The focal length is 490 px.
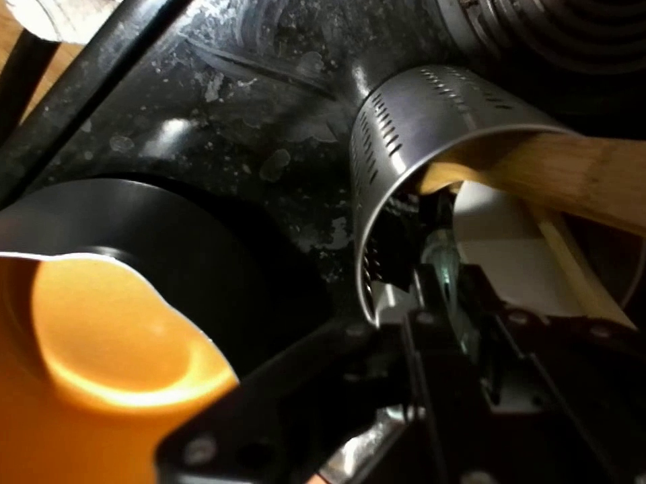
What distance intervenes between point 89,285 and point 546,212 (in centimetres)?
34.0

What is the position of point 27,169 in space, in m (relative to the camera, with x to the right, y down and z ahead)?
(-0.209, -0.051, 0.366)

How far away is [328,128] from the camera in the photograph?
35.8 cm

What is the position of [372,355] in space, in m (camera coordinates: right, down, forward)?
(0.012, 0.027, 0.117)

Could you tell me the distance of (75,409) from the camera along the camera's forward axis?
1.393 ft

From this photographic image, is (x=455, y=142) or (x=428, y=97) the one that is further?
(x=428, y=97)

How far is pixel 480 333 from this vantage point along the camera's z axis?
0.451ft

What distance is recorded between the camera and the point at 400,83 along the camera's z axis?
30.1 cm

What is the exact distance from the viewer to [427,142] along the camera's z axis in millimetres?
184

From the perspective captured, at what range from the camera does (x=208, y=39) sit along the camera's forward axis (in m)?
0.333

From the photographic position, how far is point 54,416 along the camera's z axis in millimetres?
412

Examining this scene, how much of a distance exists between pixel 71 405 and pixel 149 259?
0.789ft

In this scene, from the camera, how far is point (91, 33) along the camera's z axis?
15.35 inches

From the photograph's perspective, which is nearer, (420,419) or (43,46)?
(420,419)

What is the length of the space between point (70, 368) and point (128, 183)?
0.188m

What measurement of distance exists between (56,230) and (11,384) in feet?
0.674

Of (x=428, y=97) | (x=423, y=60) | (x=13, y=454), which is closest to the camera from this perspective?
(x=428, y=97)

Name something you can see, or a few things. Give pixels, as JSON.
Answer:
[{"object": "whisk", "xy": [443, 255]}]
